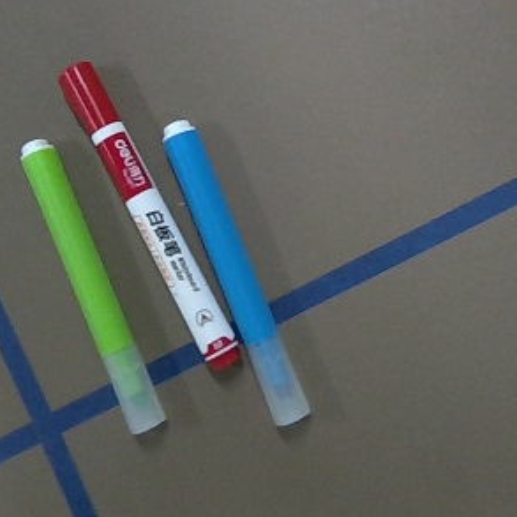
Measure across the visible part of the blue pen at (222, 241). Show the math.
Actual size ≈ 13.5 cm
Edge pixels: (175, 123), (294, 421)
Size in the image = √((294 − 175)² + (421 − 123)²) = 321 px
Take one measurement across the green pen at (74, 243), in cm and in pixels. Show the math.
Actual size ≈ 13.0 cm
Edge pixels: (33, 142), (149, 428)
Size in the image = √((149 − 33)² + (428 − 142)²) = 309 px
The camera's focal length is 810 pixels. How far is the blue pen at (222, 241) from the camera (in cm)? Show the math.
Distance from the camera = focal length × actual size / size in the image = 810 × 13.5 / 321 = 34.1 cm
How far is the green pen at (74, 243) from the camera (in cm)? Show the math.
Distance from the camera = focal length × actual size / size in the image = 810 × 13.0 / 309 = 34.1 cm
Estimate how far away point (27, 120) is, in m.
0.362
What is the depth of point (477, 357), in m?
0.338
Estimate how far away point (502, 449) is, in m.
0.334
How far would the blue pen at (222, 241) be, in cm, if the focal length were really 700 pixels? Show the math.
Distance from the camera = focal length × actual size / size in the image = 700 × 13.5 / 321 = 29.4 cm
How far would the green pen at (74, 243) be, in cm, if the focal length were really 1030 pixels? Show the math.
Distance from the camera = focal length × actual size / size in the image = 1030 × 13.0 / 309 = 43.3 cm
